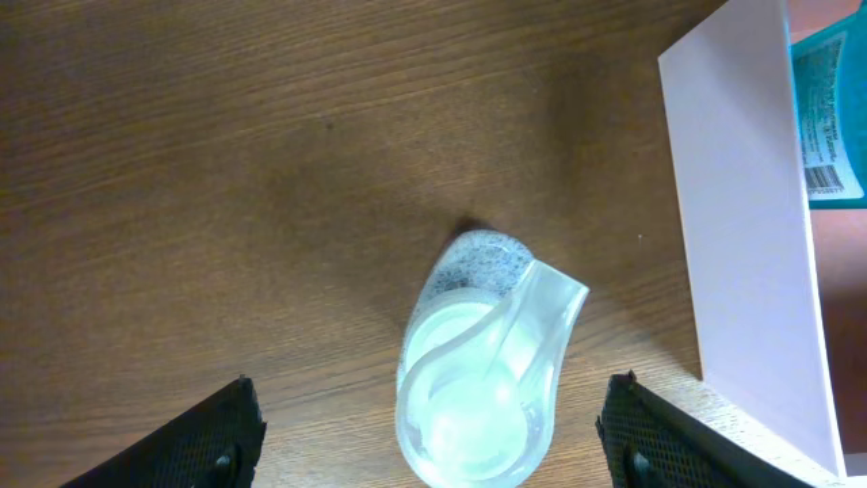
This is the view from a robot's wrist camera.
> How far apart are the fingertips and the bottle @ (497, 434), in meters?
0.017
